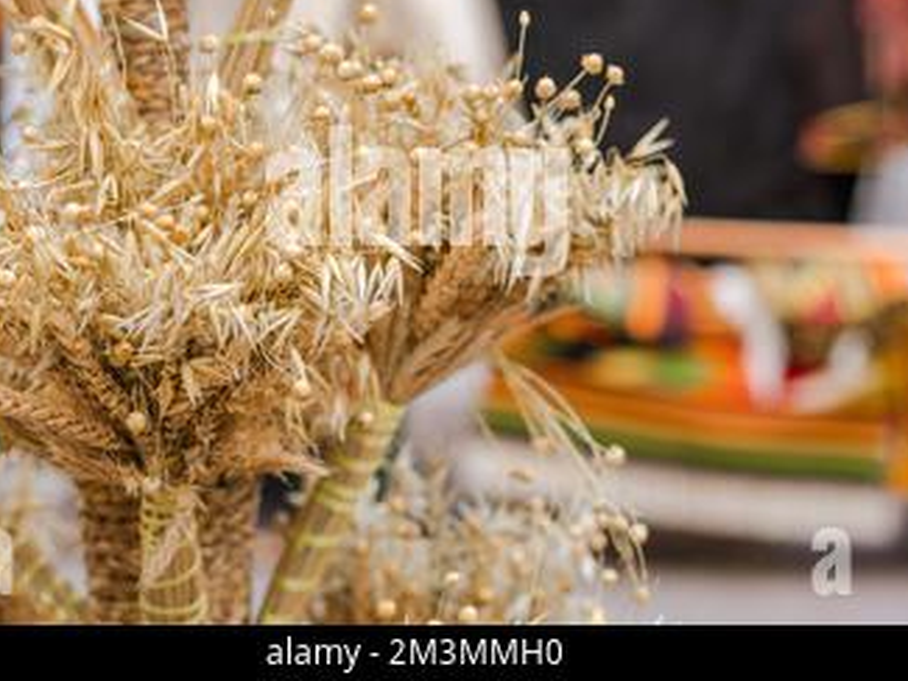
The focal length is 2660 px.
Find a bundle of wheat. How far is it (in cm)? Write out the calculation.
Position in the image: (467, 241)
Edge pixels: (272, 620), (590, 57)
Span in the image = √((590 - 272)² + (620 - 57)²) = 647 px
Actual span ≈ 28.7 cm
Distance from the camera = focal length · actual span / span in the image = 2660 · 28.7 / 647 = 118.0 cm
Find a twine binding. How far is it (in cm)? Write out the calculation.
Position in the image: (331, 514)
Edge pixels: (275, 623), (386, 403)
Span in the image = √((386 - 275)² + (623 - 403)²) = 246 px
Actual span ≈ 11.8 cm
Distance from the camera = focal length · actual span / span in the image = 2660 · 11.8 / 246 = 127.6 cm
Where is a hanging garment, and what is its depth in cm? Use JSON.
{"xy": [699, 43], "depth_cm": 375.9}
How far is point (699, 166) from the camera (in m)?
3.77
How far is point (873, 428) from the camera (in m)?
3.21
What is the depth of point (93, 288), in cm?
108.9
